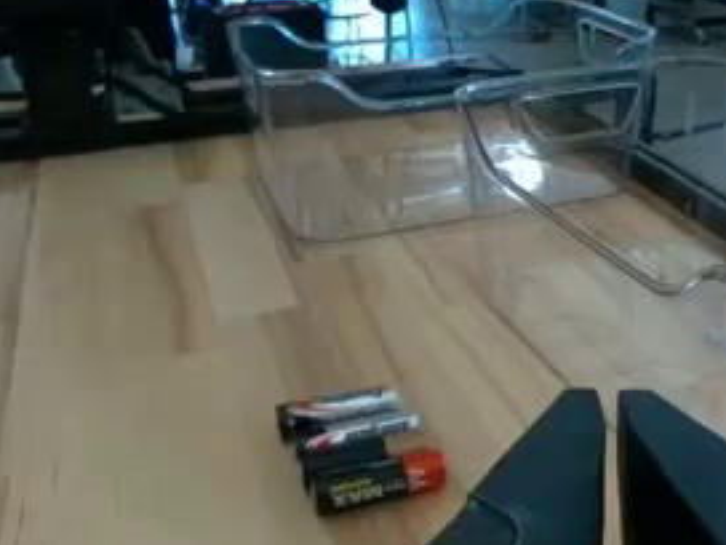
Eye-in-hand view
What's the distance to the spot at pixel [321, 391] from the camera position? [m] Return JSON.
Answer:
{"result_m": 0.39}
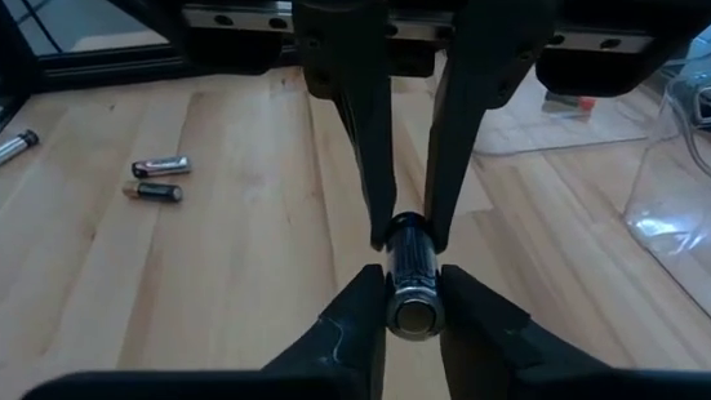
What's the distance to the spot at pixel [303, 341] from the camera position? [m] Return JSON.
Answer:
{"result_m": 0.07}
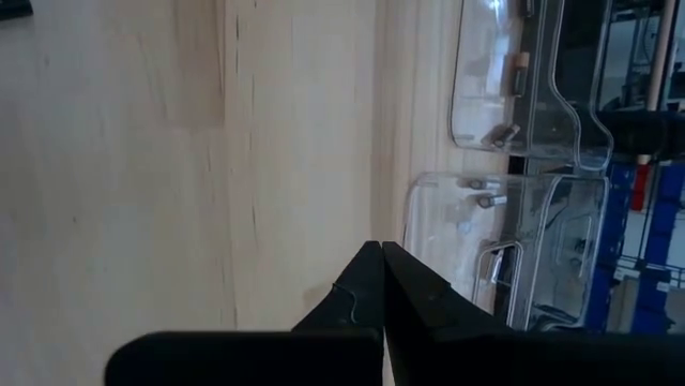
What's the distance to the spot at pixel [44, 171] from the camera position? [m] Return JSON.
Answer:
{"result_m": 0.12}
